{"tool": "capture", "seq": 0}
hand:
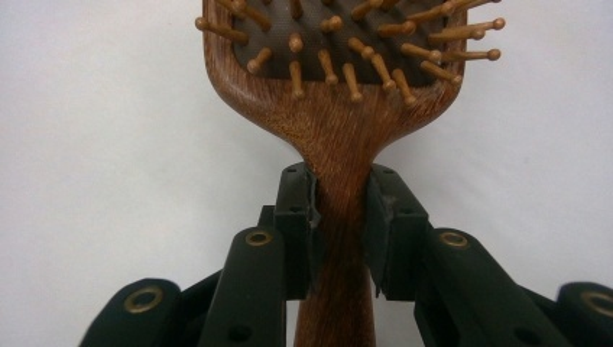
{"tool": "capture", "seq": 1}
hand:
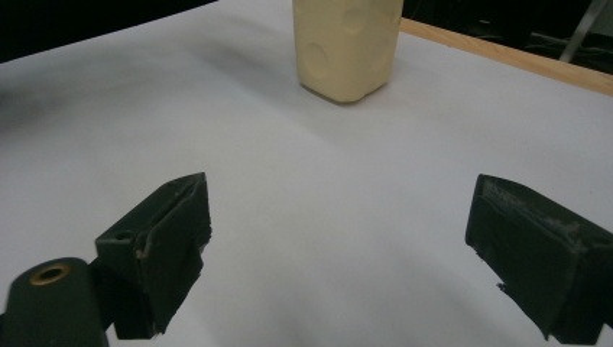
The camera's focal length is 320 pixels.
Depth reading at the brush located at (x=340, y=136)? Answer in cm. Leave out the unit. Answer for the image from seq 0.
8.3
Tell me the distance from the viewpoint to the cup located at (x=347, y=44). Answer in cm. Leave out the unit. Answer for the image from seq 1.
26.7
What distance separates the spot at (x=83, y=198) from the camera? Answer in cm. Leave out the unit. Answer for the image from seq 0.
15.4
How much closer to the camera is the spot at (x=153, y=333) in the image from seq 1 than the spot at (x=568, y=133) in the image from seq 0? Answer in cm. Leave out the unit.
10.2
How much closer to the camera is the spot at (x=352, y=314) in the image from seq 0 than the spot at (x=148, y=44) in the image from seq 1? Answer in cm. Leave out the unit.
36.2
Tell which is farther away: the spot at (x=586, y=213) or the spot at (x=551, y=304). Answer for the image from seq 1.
spot at (x=586, y=213)
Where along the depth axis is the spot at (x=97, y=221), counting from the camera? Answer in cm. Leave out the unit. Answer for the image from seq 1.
22.6
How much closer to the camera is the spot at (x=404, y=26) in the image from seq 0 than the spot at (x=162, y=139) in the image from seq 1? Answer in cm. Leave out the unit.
21.2
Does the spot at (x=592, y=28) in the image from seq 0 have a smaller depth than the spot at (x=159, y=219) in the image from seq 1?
no
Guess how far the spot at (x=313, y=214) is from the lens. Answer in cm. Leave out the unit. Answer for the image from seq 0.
7.8
